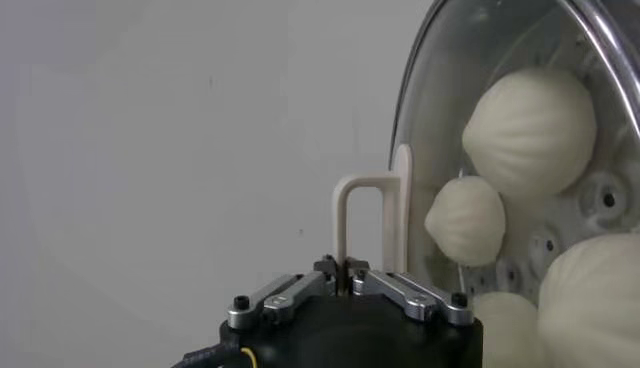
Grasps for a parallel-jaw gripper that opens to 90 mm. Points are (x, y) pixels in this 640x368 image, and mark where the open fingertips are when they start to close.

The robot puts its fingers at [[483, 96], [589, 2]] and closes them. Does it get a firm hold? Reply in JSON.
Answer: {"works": false, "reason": "slips"}

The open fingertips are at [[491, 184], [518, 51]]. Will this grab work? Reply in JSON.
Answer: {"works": false, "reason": "slips"}

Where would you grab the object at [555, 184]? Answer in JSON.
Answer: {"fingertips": [[514, 201], [553, 54]]}

